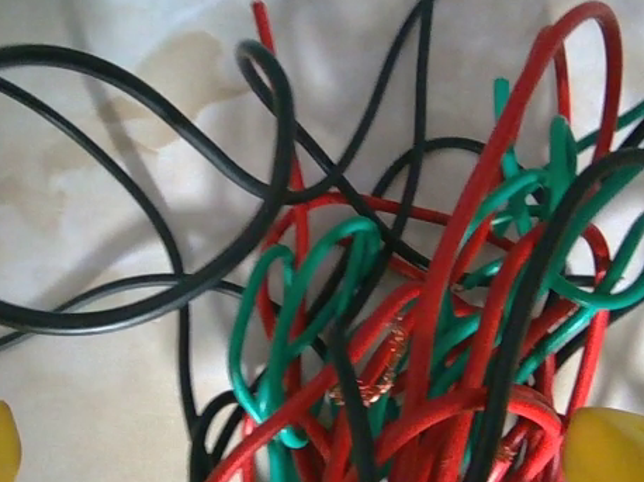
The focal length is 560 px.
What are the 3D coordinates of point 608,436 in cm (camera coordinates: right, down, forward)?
(4.3, 2.9, 8.6)

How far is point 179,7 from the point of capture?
0.16 meters

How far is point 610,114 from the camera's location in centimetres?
14.6

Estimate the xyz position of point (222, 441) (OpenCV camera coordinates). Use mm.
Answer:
(-23, 46, 126)

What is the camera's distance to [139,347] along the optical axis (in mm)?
139

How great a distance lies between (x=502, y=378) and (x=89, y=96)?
0.13 m

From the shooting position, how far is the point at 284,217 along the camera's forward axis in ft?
0.47

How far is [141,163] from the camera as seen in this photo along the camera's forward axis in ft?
0.48

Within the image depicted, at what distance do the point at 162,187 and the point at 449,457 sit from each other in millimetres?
97

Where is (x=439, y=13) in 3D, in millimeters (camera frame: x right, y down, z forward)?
(34, -67, 164)

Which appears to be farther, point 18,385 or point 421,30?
point 421,30

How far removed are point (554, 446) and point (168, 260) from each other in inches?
3.97

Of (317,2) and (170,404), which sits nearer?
(170,404)

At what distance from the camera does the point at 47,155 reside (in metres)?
0.14

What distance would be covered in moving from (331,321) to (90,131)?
0.08m

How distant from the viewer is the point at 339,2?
161mm

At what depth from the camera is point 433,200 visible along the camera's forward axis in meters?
0.15

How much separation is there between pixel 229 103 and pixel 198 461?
9.3 centimetres

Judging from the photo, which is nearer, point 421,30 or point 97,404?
point 97,404

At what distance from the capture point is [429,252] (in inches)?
5.94

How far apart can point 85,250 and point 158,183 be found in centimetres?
2.6
